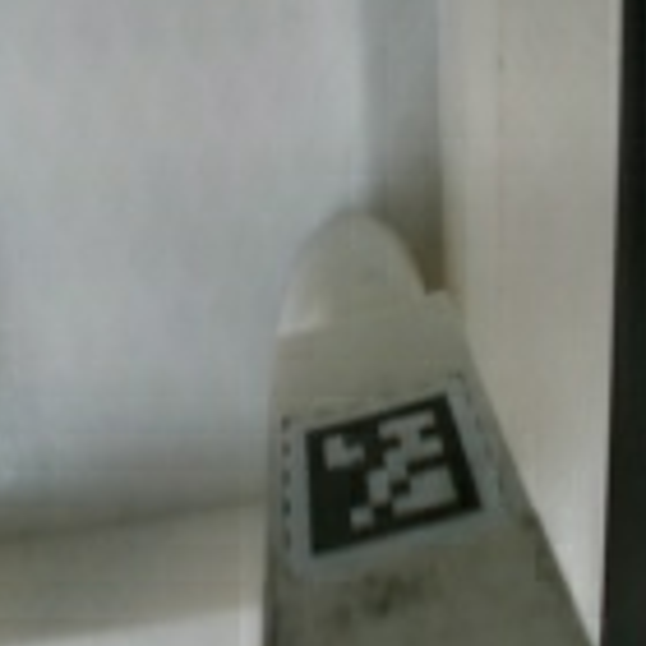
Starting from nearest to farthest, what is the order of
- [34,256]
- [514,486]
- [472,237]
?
[514,486]
[472,237]
[34,256]

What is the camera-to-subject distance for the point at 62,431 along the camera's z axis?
0.161 m

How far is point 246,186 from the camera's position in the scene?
153mm

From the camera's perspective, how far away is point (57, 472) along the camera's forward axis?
0.163 meters

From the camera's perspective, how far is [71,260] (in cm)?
15.4

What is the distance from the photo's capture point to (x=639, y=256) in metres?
0.161

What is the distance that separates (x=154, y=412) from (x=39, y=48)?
0.047 metres

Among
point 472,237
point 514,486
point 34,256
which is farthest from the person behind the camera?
point 34,256

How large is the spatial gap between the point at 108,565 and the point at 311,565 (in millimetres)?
85

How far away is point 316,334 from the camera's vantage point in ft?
0.408

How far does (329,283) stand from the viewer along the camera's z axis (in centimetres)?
13.6

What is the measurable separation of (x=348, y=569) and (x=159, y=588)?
77 mm

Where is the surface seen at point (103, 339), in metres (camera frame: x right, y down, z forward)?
(-0.046, 0.002, 0.158)

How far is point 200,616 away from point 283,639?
0.069 meters

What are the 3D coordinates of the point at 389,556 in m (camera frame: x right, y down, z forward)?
(0.008, 0.015, 0.084)

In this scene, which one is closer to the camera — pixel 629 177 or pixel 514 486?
pixel 514 486

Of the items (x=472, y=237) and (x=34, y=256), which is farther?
(x=34, y=256)

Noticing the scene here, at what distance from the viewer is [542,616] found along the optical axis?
74 millimetres

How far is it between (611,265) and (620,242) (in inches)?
1.31

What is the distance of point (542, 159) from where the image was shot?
12.7 centimetres

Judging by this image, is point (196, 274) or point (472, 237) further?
point (196, 274)

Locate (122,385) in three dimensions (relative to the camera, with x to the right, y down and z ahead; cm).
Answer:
(-4.3, 0.8, 16.0)
